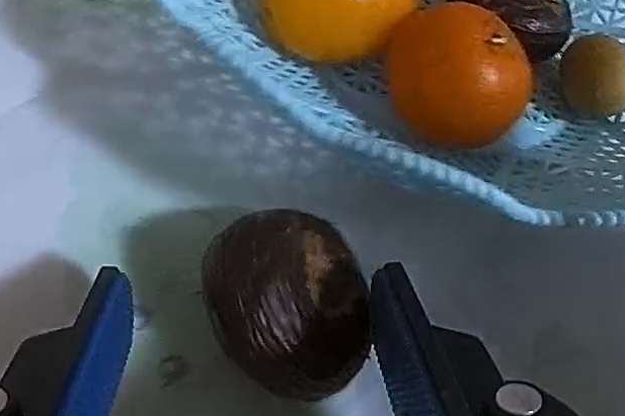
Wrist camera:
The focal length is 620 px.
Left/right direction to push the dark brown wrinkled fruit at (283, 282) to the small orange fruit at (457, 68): right.
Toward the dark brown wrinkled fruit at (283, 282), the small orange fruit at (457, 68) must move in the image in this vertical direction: down.
